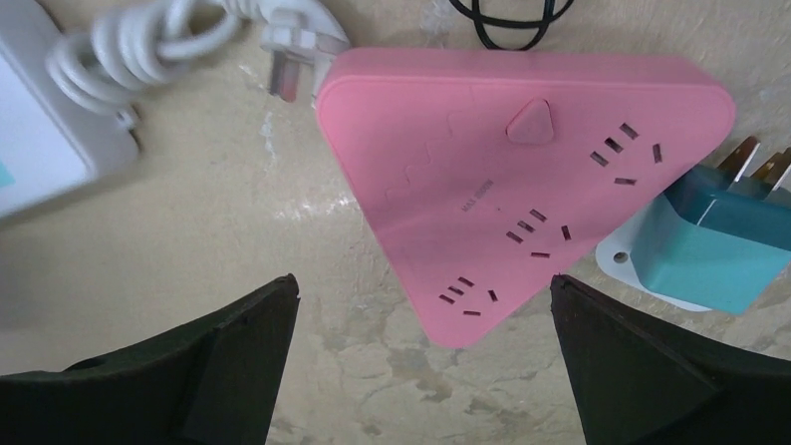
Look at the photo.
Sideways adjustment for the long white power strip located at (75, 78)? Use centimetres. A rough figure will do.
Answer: Left: 14 cm
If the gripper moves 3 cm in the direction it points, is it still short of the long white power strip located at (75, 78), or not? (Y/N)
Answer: Y
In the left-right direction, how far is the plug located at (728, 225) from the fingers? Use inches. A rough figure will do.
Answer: Right: 4 in
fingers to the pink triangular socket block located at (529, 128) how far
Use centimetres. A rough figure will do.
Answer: About 6 cm
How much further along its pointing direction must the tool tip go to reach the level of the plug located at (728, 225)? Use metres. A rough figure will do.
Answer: About 0.01 m
